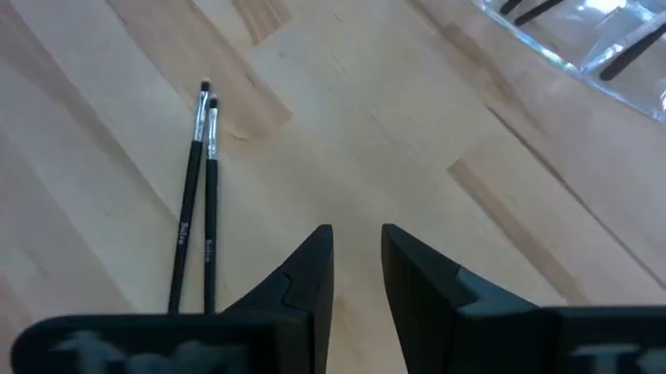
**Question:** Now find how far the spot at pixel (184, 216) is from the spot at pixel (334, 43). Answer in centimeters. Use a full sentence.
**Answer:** The vector from the spot at pixel (334, 43) to the spot at pixel (184, 216) has a length of 13.2 cm.

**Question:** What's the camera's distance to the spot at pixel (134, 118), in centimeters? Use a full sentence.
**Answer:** In camera coordinates, the spot at pixel (134, 118) has a depth of 19.5 cm.

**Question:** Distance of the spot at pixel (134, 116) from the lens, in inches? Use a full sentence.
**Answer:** The distance from the camera to the spot at pixel (134, 116) is 7.7 in.

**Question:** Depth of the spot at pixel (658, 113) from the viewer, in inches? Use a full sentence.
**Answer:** Relative to the camera, the spot at pixel (658, 113) sits at a depth of 7.6 in.

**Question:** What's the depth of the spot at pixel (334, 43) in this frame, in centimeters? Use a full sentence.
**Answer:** Relative to the camera, the spot at pixel (334, 43) sits at a depth of 20.1 cm.

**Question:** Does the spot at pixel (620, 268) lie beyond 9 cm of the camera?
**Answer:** Yes

